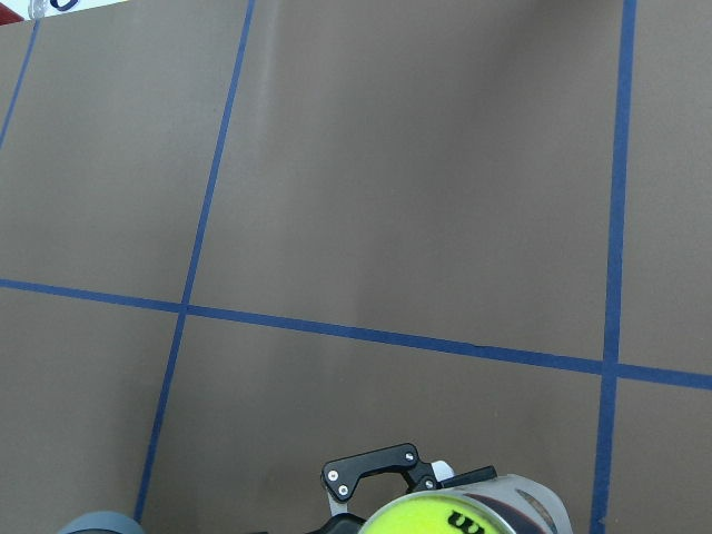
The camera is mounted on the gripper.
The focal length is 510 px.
**Question:** which one closer to camera, the surface at 480,354 or the surface at 98,312? Answer in a sentence.
**Answer:** Comparing how far the surface at 480,354 and the surface at 98,312 are from the camera, the nearer is the surface at 480,354.

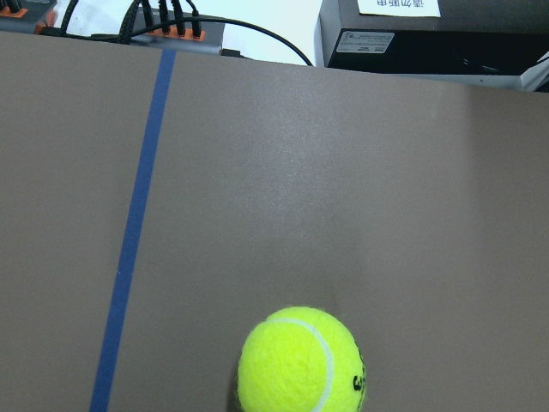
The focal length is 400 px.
**Question:** which one closer to camera, the surface at 114,258 or the surface at 408,15? Answer in a sentence.
**Answer:** Comparing how far the surface at 114,258 and the surface at 408,15 are from the camera, the nearer is the surface at 114,258.

